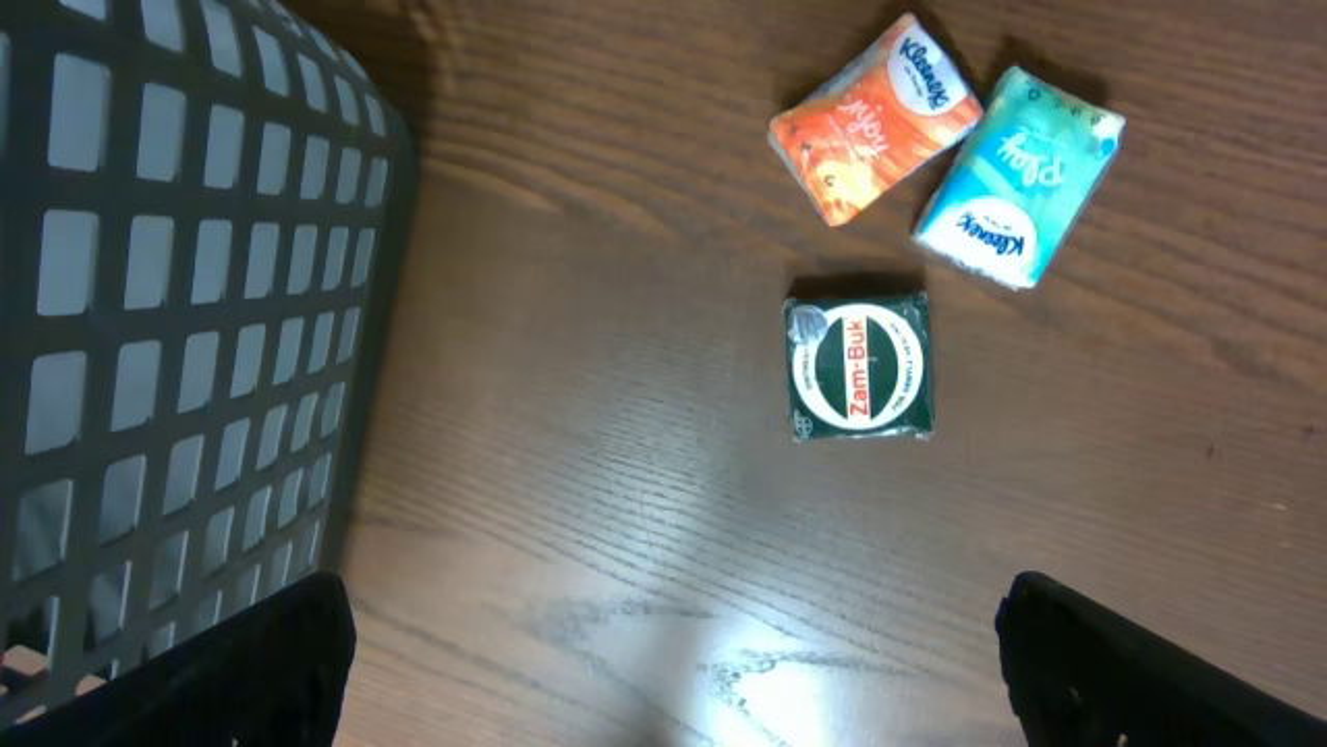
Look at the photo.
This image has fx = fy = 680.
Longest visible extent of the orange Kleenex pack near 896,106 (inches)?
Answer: 2.9 in
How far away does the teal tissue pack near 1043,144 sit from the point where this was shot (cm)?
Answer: 26.3 cm
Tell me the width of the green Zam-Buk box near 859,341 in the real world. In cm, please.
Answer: 6.0 cm
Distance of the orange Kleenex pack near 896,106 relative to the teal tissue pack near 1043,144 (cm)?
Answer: 5.9 cm
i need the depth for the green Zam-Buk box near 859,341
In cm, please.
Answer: 29.3 cm
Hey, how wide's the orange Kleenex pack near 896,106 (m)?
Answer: 0.050 m
